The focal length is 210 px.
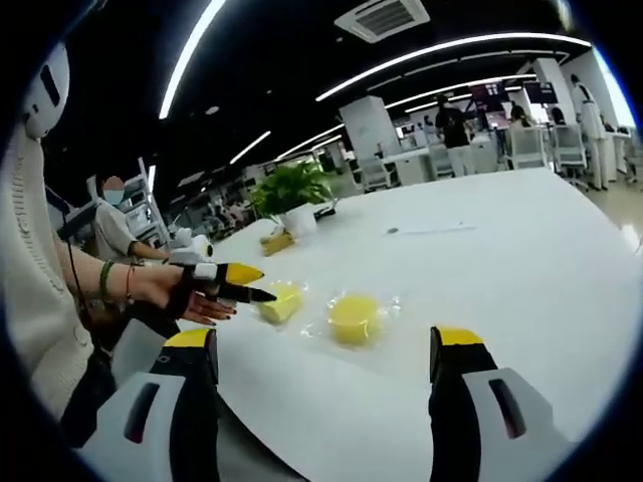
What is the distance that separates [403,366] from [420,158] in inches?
126.84

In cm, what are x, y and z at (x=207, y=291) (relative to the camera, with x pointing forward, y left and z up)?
(27.3, 17.0, -8.0)

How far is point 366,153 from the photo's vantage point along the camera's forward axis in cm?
506.8

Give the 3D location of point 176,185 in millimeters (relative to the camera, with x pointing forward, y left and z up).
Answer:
(4675, 3997, 1435)

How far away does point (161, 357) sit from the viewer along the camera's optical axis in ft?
0.210

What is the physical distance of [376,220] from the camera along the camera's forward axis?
765 mm

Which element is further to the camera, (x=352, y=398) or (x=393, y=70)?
(x=393, y=70)

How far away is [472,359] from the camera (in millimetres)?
62

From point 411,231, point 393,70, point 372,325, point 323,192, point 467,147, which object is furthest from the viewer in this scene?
point 393,70

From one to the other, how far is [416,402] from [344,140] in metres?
5.732

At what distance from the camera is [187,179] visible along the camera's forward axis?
4.694 meters

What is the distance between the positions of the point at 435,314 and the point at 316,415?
8.62 inches

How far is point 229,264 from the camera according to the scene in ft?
0.871

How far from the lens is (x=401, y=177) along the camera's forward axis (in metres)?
3.046

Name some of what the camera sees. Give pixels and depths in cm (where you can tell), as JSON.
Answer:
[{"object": "table", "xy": [522, 261]}, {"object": "square block", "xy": [283, 303], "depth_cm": 40.6}, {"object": "round block", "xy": [354, 316], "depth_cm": 29.5}, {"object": "potted plant", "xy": [291, 191], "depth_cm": 85.9}, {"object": "seated person", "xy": [111, 229]}]

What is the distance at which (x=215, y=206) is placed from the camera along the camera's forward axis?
17.141 ft

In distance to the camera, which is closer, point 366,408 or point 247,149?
point 366,408

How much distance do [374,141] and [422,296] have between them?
17.671 feet
